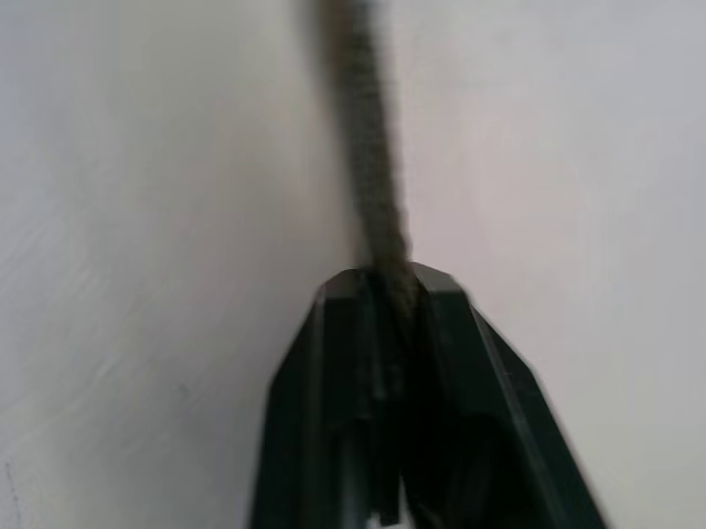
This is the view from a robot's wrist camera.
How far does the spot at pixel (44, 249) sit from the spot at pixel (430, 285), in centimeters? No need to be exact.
roughly 9cm
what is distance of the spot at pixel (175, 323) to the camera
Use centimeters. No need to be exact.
Depth: 10cm.
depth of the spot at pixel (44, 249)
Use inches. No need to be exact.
About 4in from the camera.
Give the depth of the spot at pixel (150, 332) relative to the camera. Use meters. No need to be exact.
Roughly 0.10m.
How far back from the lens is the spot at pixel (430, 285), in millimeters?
About 70mm.
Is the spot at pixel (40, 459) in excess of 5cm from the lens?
yes
